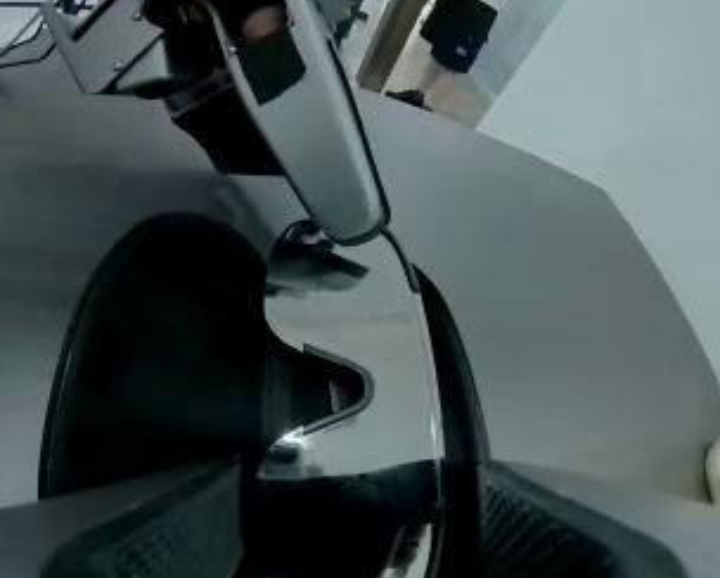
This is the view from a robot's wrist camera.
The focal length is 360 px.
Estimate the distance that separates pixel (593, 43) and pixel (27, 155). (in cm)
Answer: 83.8 cm.
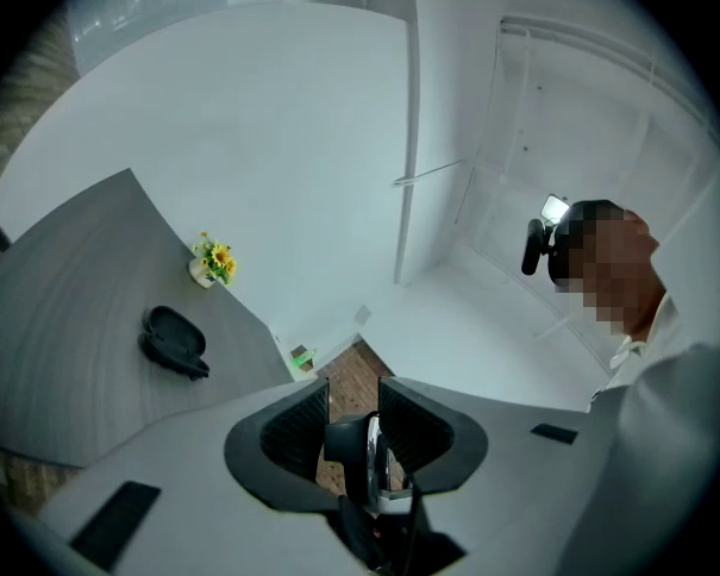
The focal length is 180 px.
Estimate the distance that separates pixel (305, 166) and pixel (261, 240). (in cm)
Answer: 41.8 cm.
